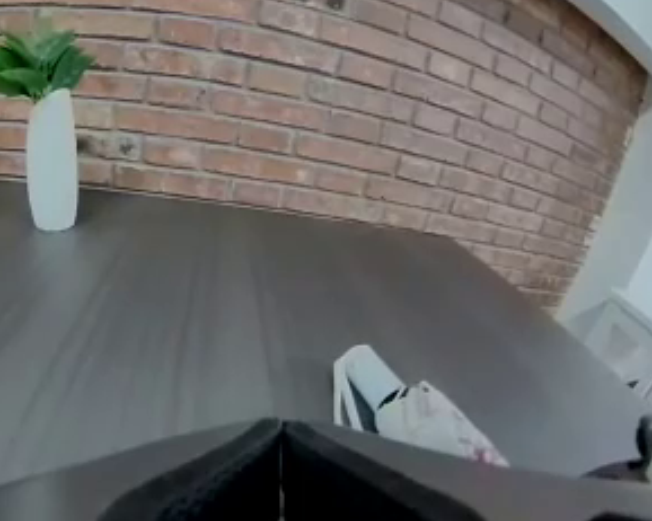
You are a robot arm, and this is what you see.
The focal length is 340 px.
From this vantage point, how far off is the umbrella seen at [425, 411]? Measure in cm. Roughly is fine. Depth: 23 centimeters.
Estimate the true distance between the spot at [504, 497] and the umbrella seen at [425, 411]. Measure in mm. approx 180 millimeters
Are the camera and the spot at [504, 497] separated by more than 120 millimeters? No.
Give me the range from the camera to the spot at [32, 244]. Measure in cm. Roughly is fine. About 37 centimeters from the camera.
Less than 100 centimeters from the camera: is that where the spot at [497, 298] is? Yes.
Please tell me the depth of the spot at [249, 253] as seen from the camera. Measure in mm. It's 509 millimeters away.
